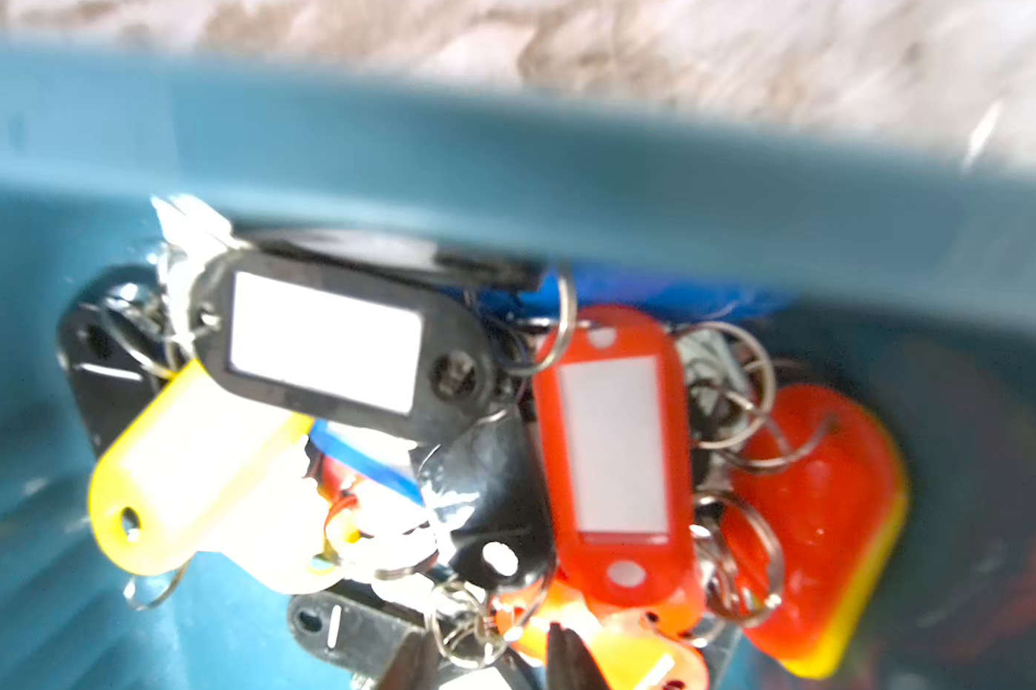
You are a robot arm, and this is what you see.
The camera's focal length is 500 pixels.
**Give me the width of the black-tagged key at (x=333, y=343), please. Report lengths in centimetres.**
2.2 centimetres

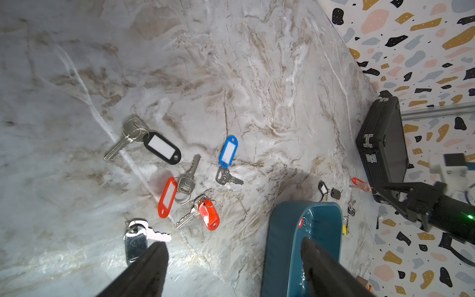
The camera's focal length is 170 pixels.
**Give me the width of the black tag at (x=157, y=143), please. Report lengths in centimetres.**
2.2 centimetres

